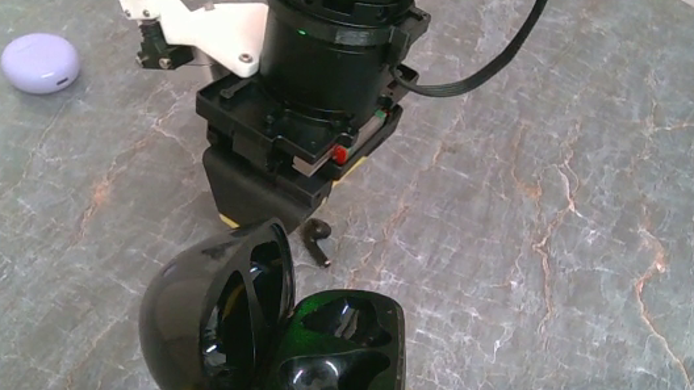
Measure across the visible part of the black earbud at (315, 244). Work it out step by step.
Real size ~ 2.6 cm
Opposite edges: (315, 261), (317, 219)
Apparent size = sqrt((317 - 315)**2 + (261 - 219)**2) = 42 px
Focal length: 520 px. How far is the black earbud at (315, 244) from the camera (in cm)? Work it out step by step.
Distance = focal length * real size / apparent size = 520 * 2.6 / 42 = 32.2 cm
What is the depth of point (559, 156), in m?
0.380
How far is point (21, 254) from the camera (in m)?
0.290
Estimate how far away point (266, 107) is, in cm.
22.6
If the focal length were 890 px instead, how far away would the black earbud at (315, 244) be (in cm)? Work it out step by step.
Distance = focal length * real size / apparent size = 890 * 2.6 / 42 = 55.1 cm
